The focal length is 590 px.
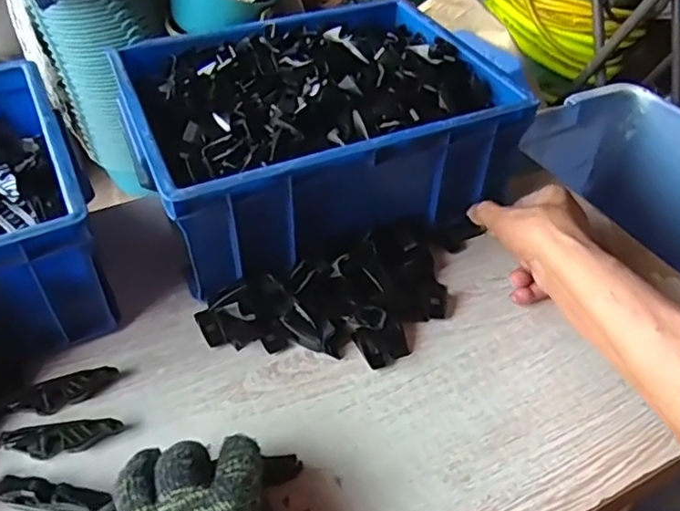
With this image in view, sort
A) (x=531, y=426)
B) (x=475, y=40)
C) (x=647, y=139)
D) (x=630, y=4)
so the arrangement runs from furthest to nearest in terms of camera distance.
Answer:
(x=630, y=4) > (x=475, y=40) > (x=647, y=139) > (x=531, y=426)

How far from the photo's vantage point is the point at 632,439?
17.10 inches

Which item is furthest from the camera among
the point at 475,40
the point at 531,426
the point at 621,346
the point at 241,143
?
the point at 475,40

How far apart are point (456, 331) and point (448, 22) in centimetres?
132.7

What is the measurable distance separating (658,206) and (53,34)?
4.587 ft

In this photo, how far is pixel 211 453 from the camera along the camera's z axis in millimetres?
396

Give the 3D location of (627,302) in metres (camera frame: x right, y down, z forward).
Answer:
(0.191, 0.031, 0.394)

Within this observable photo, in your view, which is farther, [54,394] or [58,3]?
[58,3]

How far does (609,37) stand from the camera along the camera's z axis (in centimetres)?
170.0

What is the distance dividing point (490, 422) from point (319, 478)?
0.442 ft

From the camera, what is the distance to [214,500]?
32.9cm

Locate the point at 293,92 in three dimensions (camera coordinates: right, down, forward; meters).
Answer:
(-0.043, -0.149, 0.541)

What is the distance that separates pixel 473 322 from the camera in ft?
1.66

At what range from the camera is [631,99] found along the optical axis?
0.90 m

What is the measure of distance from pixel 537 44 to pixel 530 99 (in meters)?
1.53

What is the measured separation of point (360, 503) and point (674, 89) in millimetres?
1951

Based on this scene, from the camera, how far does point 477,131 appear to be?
1.704 feet

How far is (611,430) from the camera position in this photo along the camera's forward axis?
0.44 metres

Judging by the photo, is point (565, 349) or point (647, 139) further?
point (647, 139)

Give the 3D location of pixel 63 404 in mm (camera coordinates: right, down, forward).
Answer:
(-207, 111, 443)

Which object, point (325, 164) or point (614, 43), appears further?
point (614, 43)

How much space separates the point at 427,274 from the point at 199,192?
8.67 inches

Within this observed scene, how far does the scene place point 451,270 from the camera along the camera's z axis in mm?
552
